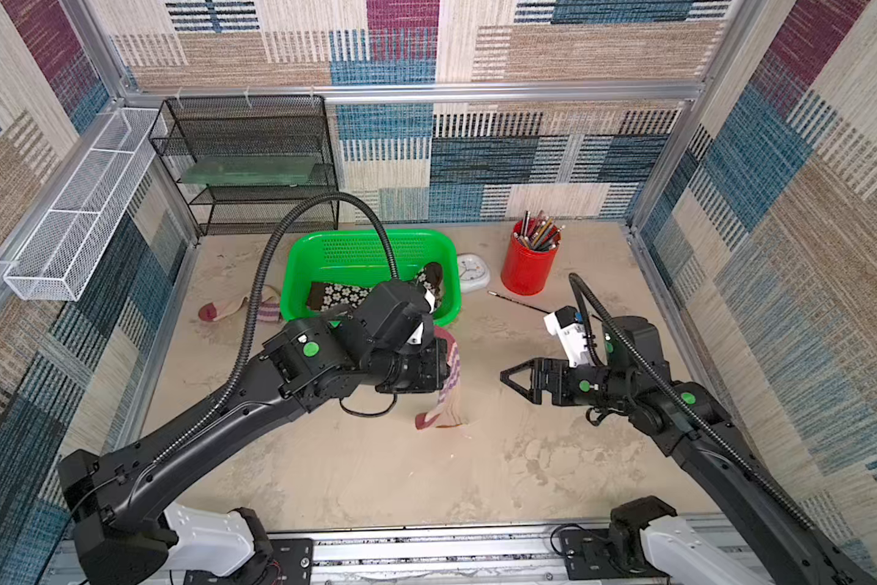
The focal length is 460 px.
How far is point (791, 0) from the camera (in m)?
0.77
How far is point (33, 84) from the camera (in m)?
0.73
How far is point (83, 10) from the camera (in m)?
0.81
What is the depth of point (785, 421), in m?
0.81
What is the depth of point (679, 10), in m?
0.85
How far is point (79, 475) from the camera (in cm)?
40.0
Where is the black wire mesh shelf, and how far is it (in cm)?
(243, 164), 108.1 cm
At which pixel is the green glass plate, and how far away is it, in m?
(198, 169), 1.028 m
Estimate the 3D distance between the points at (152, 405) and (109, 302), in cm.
22.2
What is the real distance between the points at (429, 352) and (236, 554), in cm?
36.8
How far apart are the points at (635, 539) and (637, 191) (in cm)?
84.9
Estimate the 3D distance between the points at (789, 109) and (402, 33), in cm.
67.9
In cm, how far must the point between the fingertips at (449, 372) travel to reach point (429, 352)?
10.6
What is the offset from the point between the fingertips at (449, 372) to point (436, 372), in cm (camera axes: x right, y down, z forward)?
-2.8, -2.2, -10.2
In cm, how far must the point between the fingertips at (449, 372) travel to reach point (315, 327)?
26.7
